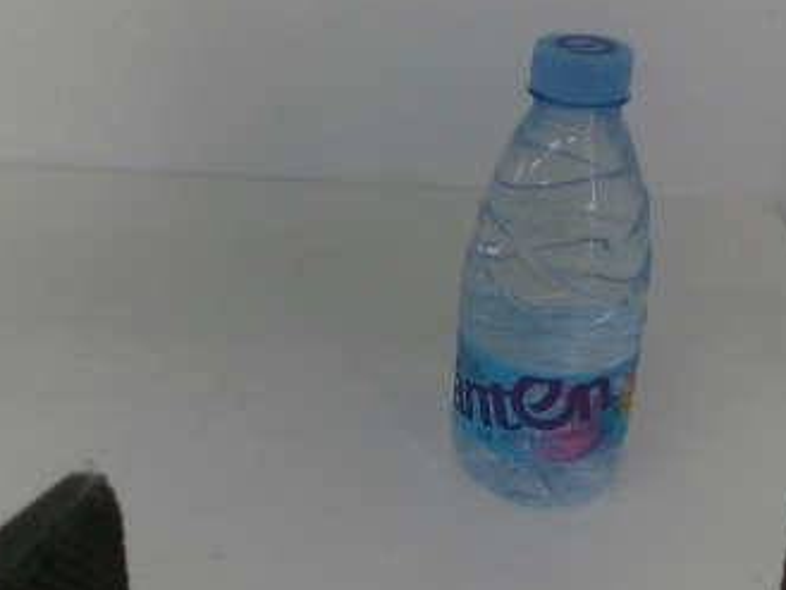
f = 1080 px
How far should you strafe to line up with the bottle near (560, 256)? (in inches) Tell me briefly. Roughly 1.8 inches to the right for the bottle near (560, 256).
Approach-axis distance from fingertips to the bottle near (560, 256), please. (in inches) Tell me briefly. 9.1 inches in the pointing direction.
